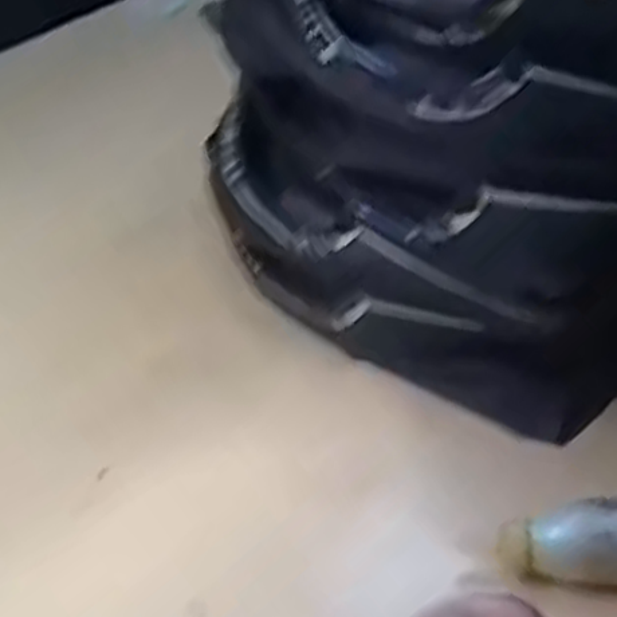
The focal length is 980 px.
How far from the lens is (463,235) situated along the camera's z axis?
50.9 cm

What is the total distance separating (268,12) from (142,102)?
1.879 feet

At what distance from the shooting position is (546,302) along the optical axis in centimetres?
50.7

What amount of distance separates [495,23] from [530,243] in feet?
0.36

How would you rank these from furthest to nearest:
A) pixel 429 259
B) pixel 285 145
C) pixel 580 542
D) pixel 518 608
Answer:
1. pixel 285 145
2. pixel 429 259
3. pixel 580 542
4. pixel 518 608

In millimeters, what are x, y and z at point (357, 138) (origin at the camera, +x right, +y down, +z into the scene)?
(29, -97, 565)

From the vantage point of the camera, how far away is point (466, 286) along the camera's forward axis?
52.1 cm

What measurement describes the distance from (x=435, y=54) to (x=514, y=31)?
45 mm

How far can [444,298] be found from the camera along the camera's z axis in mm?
540

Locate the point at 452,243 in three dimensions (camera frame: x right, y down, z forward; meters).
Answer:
(0.076, -0.034, 0.515)

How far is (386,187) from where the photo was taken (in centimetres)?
55.4

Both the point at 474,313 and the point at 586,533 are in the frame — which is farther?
the point at 474,313

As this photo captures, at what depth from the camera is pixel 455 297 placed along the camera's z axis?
0.53m

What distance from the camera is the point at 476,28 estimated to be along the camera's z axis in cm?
47.0

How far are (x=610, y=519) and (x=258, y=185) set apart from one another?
11.62 inches

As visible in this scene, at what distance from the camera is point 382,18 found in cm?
50.8

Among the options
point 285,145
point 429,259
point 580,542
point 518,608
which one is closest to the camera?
point 518,608

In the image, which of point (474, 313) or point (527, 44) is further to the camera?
point (474, 313)

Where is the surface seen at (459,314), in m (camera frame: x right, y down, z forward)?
(0.084, 0.003, 0.542)

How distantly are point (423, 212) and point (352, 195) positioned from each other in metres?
0.05

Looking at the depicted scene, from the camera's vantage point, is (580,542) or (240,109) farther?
(240,109)

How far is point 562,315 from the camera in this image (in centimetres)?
50.6

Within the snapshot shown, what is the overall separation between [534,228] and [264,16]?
20.3 cm
